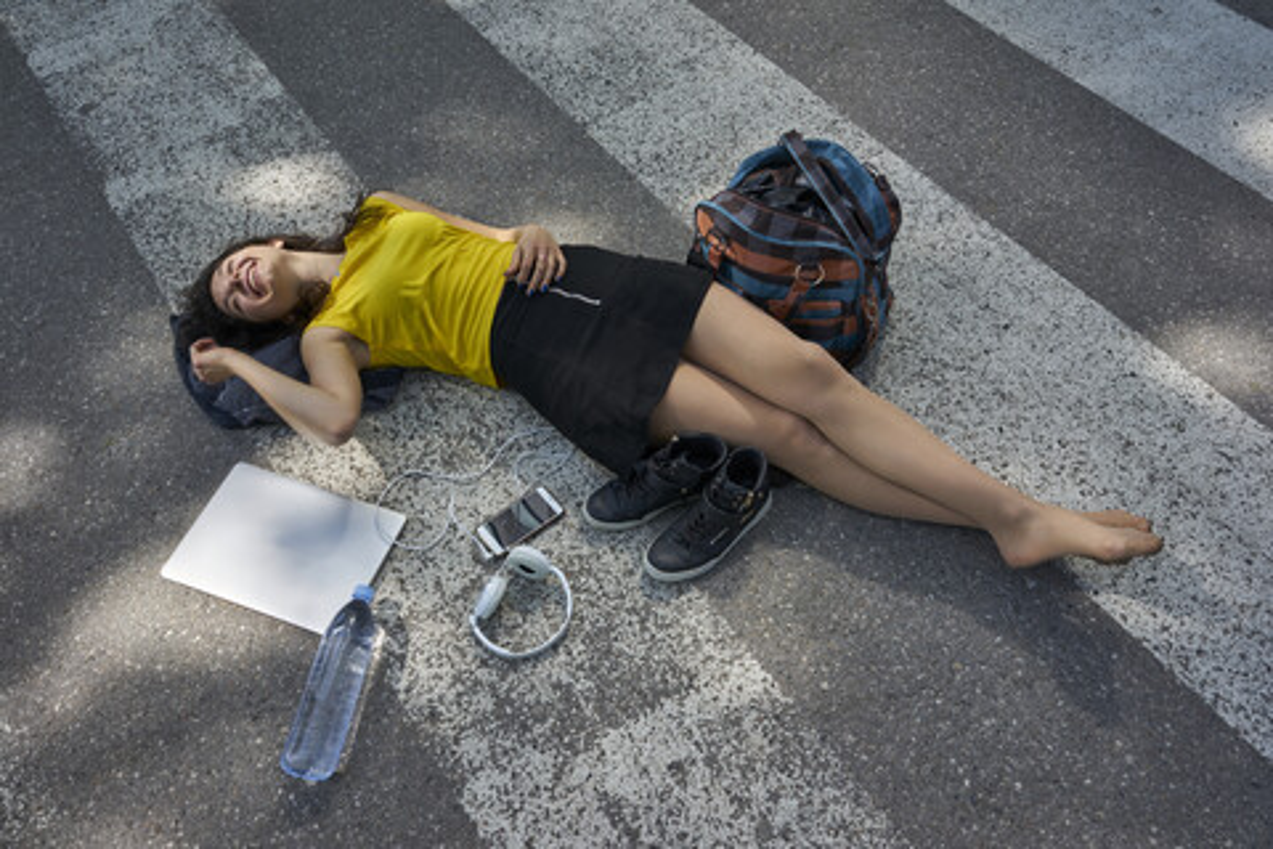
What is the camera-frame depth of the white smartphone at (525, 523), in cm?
261.7
